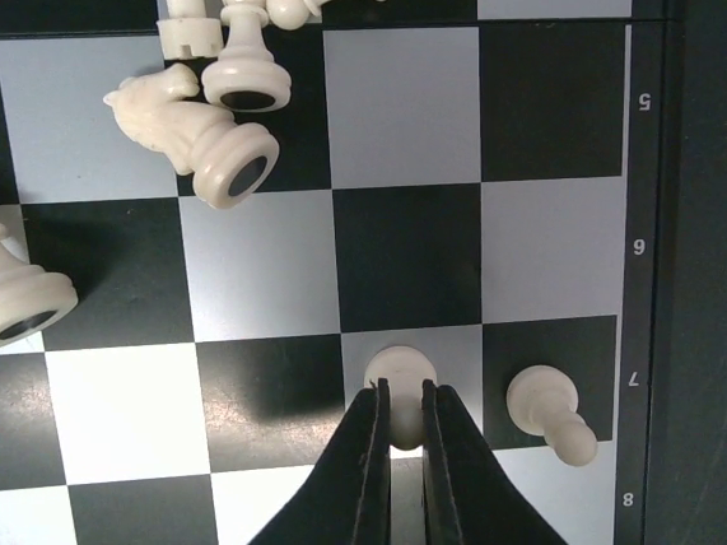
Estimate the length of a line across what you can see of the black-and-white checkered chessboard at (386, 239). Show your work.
True size ~ 13.6 cm
Edge pixels: (15, 239), (651, 239)
Apparent size = 651 - 15 = 636 px
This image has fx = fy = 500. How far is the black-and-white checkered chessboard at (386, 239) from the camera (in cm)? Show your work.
Distance from the camera = focal length * true size / apparent size = 500 * 13.6 / 636 = 10.7 cm
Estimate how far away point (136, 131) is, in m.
0.094
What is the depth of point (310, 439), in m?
0.113
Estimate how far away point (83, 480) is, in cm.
11.1
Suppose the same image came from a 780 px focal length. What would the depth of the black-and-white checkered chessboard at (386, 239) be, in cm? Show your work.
Distance from the camera = focal length * true size / apparent size = 780 * 13.6 / 636 = 16.7 cm
